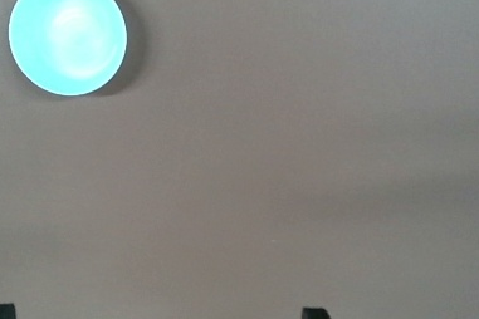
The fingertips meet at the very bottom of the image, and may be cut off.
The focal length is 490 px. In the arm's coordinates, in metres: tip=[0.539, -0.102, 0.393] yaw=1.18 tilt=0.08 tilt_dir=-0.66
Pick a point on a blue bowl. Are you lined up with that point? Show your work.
Blue bowl: at (68, 33)
Going straight down, the gripper lands at: (190, 125)
Error right in the picture ≈ -0.131 m
Error up in the picture ≈ 0.105 m
Picture right, in the arm's axes = (cos(yaw), sin(yaw)) = (cos(1.18), sin(1.18)) = (0.381, 0.925)
Picture up, in the arm's axes = (-sin(yaw), cos(yaw)) = (-0.925, 0.381)
Move = error right × picture right + error up × picture up = -0.131 × (0.381, 0.925) + 0.105 × (-0.925, 0.381) = (-0.147, -0.081) m
Target = tip + move = (0.539, -0.102) + (-0.147, -0.081) = (0.392, -0.183) m
Distance to move = √((-0.147)² + (-0.081)²) = 0.168 m
Lined up (within 0.02 m)? 0.168 ≥ 0.02, so no
